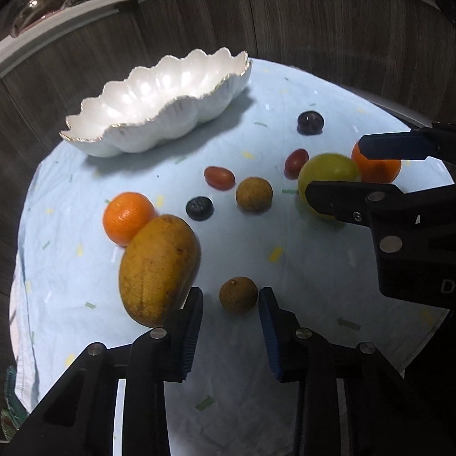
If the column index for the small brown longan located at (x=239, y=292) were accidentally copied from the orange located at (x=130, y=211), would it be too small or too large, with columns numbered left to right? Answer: too small
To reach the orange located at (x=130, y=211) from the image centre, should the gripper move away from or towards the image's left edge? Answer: towards
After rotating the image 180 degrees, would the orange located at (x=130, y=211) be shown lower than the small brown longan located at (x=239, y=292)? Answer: yes
